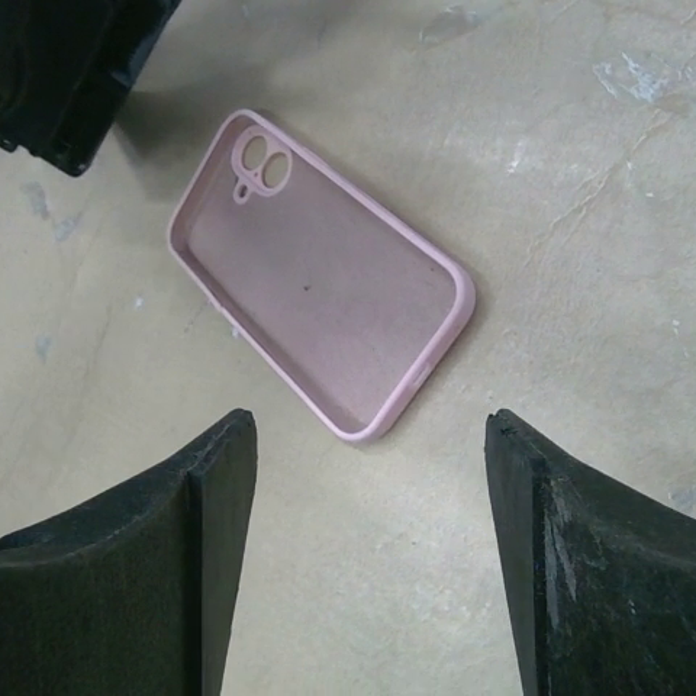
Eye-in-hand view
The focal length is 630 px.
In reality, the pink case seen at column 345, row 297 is 3.1 inches wide.
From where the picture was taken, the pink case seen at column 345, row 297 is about 9.8 inches away.
